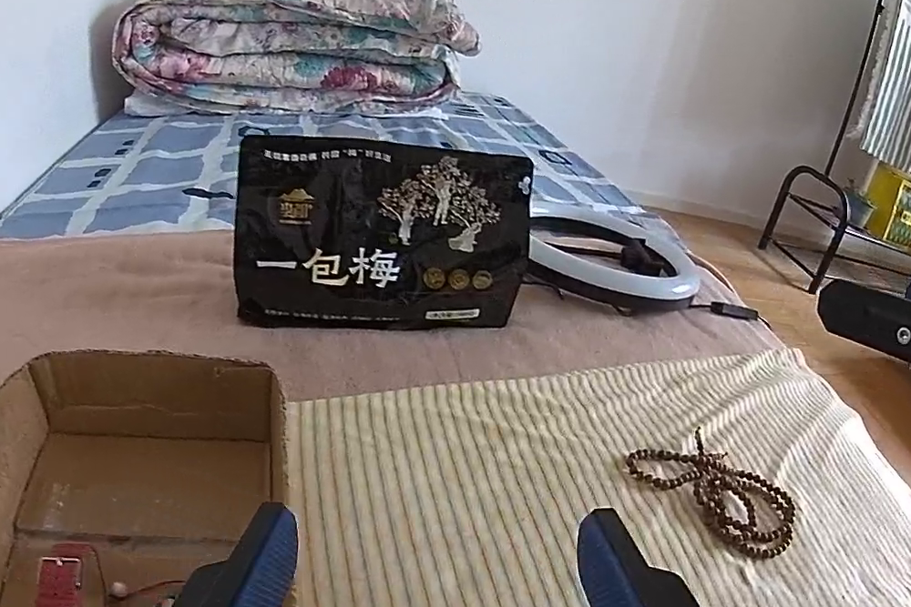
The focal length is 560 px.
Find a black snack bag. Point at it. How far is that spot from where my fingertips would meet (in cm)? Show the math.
Where the fingertips would meet: at (431, 519), depth ≈ 13.1 cm
Black snack bag: at (346, 232), depth ≈ 42.1 cm
Forward = object depth − fingertip depth = 42.1 − 13.1 = 29.0 cm
Right of the fingertips ≈ -6.6 cm
Down from the fingertips ≈ -14.4 cm
Distance = √(forward² + right² + down²) = √(29.0² + (-6.6)² + (-14.4)²) = 33.0 cm
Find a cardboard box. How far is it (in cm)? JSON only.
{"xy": [144, 458], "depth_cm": 30.5}
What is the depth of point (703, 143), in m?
1.781
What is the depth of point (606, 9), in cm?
142.6
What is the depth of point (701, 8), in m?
1.442
